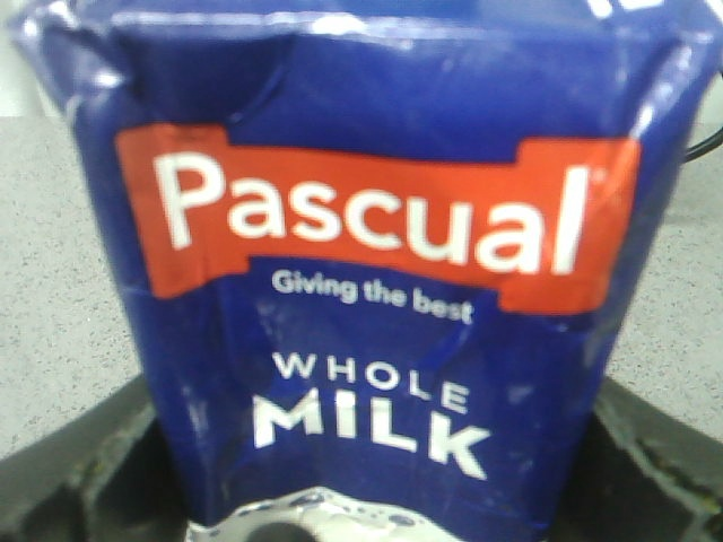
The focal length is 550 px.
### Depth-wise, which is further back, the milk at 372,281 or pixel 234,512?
pixel 234,512

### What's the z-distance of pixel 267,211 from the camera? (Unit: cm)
~5.9 centimetres

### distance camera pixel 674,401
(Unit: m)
~0.260 metres

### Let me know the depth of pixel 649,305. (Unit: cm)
~31.6 centimetres

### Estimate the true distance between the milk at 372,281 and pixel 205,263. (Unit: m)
~0.019 metres

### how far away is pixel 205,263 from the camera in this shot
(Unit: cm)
~6.3 centimetres

